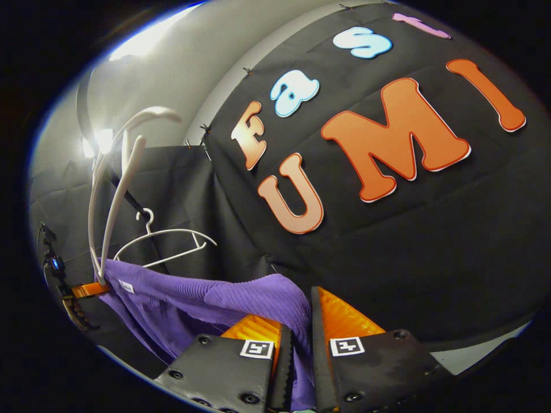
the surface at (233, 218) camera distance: 1037 mm
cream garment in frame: nope
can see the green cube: nope
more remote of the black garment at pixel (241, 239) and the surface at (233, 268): no black garment in view
